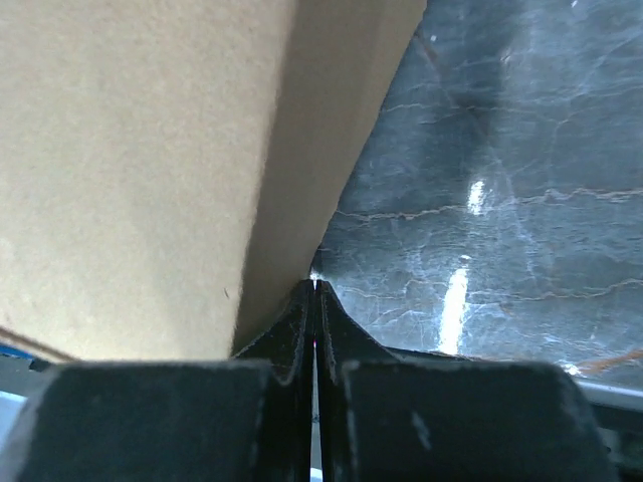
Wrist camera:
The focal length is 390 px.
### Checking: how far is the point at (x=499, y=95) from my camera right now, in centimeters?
The range from the camera to the point at (x=499, y=95) is 10.4cm.

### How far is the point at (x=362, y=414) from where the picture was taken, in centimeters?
The camera is separated from the point at (x=362, y=414) by 3.2cm.

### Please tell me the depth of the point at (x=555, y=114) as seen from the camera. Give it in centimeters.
The camera is separated from the point at (x=555, y=114) by 10.3cm.

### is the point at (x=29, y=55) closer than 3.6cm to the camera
no

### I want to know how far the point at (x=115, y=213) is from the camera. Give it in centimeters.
The depth of the point at (x=115, y=213) is 10.1cm.

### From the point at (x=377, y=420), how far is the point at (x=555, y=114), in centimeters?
The estimated distance from the point at (x=555, y=114) to the point at (x=377, y=420) is 10.4cm.

